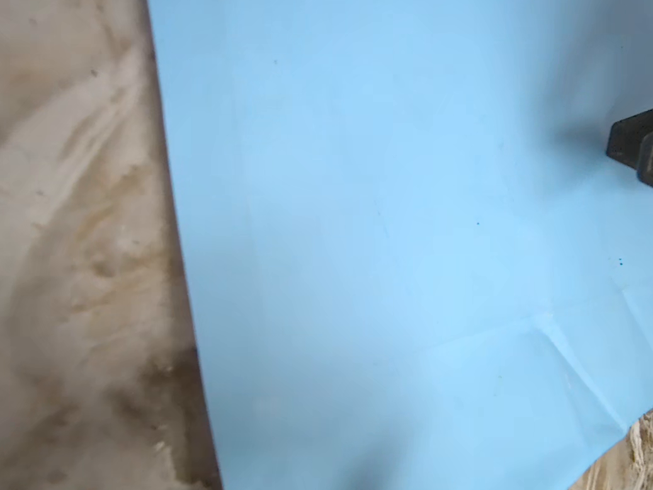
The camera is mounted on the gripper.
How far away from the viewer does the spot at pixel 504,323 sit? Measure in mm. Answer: 138 millimetres
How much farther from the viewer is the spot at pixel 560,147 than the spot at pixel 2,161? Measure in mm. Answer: 75 millimetres
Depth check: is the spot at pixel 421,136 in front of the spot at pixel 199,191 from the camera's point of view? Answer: Nope
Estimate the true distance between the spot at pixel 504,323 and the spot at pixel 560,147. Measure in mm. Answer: 71 millimetres
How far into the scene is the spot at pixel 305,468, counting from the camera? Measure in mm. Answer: 103 millimetres
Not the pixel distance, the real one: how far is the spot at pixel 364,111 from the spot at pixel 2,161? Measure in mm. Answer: 75 millimetres
